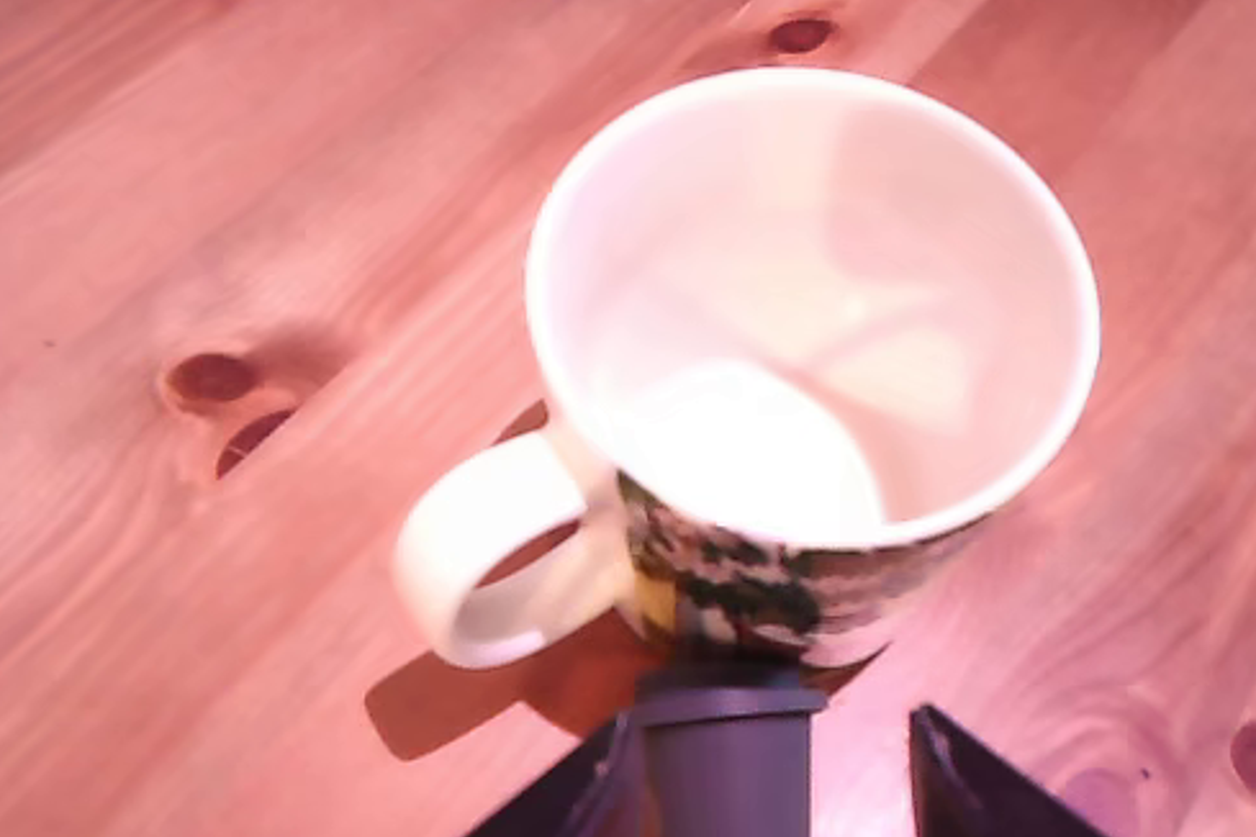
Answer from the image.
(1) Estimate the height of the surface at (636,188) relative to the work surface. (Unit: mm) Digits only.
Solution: 68
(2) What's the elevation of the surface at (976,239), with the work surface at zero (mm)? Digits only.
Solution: 66
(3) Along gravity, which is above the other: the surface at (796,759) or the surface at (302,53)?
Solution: surface at (796,759)
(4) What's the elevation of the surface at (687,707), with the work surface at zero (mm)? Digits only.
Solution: 35
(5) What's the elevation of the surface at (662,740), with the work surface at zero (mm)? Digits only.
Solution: 28
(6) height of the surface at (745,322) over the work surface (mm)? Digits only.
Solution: 22
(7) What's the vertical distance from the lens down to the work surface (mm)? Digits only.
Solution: 212
